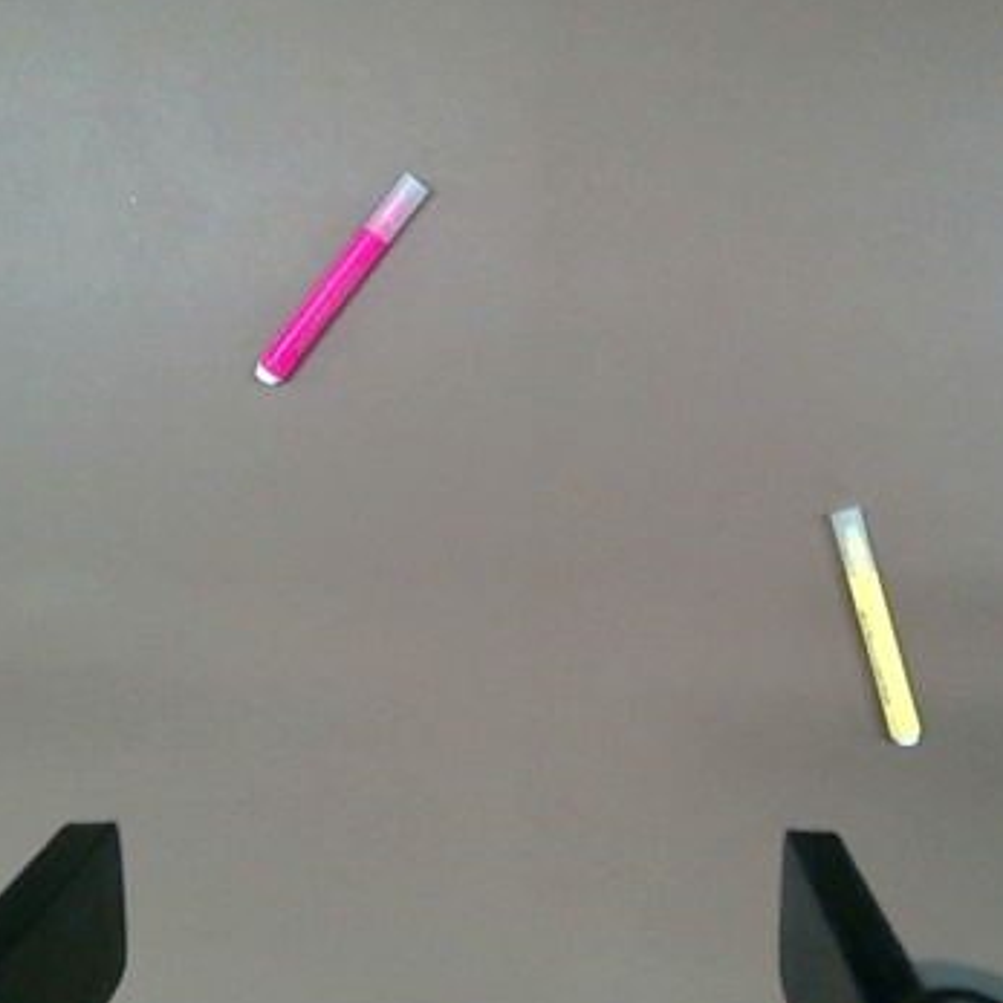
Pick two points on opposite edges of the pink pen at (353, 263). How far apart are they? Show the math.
Actual size ~ 13.1 cm
Opposite edges: (264, 380), (417, 181)
Size in pixels = sqrt((417 - 264)**2 + (380 - 181)**2) = 251 px
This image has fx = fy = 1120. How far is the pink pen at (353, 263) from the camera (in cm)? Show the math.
Distance from the camera = focal length * actual size / size in pixels = 1120 * 13.1 / 251 = 58.5 cm
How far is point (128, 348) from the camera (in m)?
0.599
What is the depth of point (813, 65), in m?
0.569
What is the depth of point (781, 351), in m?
0.585
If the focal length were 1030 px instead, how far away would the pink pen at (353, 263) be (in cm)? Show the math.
Distance from the camera = focal length * actual size / size in pixels = 1030 * 13.1 / 251 = 53.8 cm
